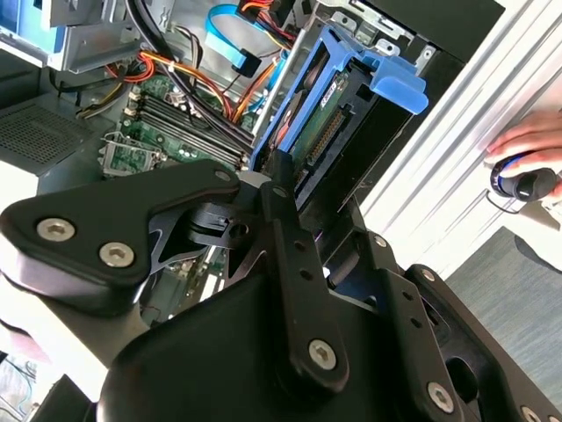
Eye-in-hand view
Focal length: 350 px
distance camera the spot at pixel x=527, y=14
I need it in mm. Number only. 355
Depth ordering question: the spot at pixel x=127, y=206 in front of the spot at pixel x=386, y=256 relative to the camera? Yes.
i need the depth for the spot at pixel x=233, y=148
I need it in mm. Number only. 428
Need the camera-distance difference: the spot at pixel x=189, y=132 minus the spot at pixel x=463, y=338. I need it in mm. Number only. 324
Can you measure the spot at pixel x=189, y=132 to the spot at pixel x=463, y=338 in mm? Number only. 384
Tell me how far into the scene the spot at pixel x=232, y=294 sits, measured from the camera. I need it in mm. Number only. 77
Taking depth into account, what's the distance between the spot at pixel x=127, y=206 and the spot at pixel x=232, y=294 in mm? Number only. 32
